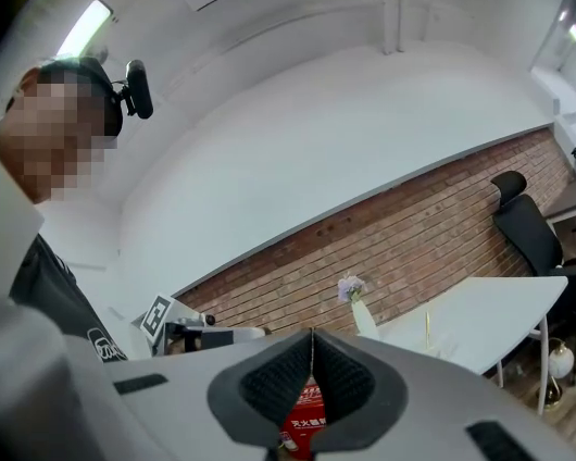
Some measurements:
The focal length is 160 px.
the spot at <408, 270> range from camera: 74.5 cm.
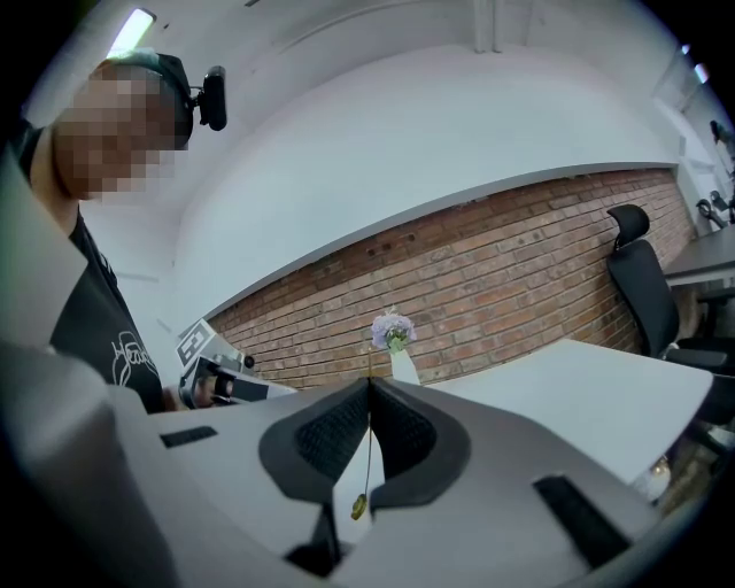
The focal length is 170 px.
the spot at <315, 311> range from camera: 88.2 cm.
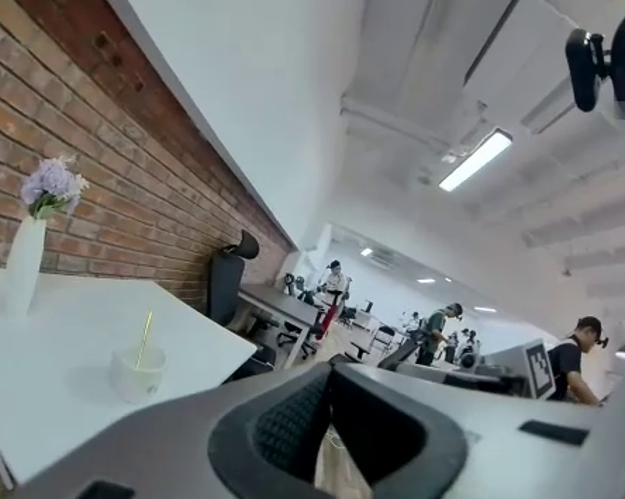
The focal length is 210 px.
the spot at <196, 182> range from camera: 96.1 cm.
